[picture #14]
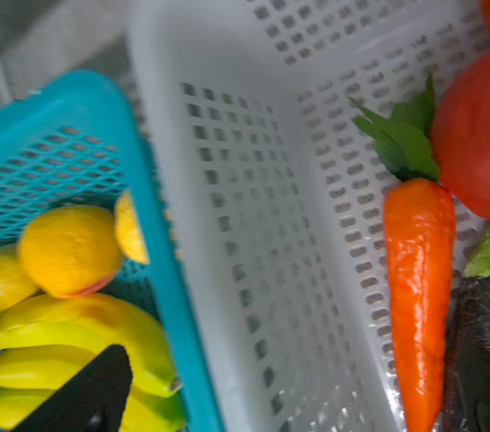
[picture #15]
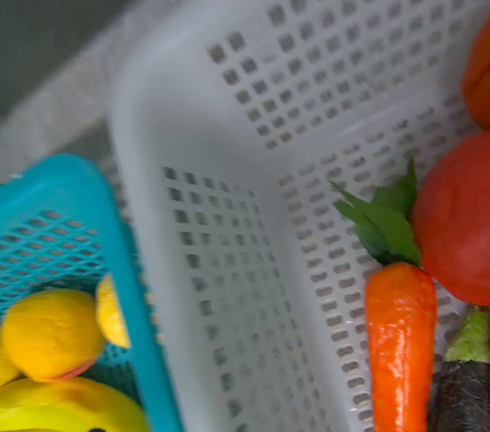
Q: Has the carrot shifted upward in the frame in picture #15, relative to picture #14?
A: No.
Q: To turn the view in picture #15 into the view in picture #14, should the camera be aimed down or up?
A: Down.
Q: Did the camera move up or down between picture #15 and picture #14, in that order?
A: Down.
